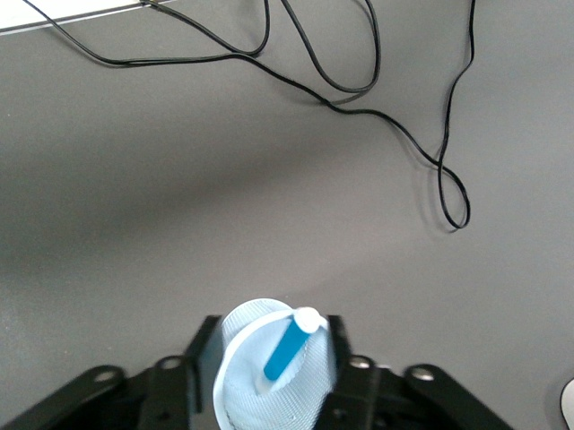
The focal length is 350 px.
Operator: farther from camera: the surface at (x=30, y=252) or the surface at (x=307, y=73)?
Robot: surface at (x=307, y=73)
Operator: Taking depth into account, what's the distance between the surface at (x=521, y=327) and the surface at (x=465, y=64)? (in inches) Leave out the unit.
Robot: 12.5
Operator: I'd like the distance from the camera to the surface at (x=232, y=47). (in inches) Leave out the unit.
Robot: 13.3
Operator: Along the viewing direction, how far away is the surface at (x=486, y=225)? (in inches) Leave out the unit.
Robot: 15.5
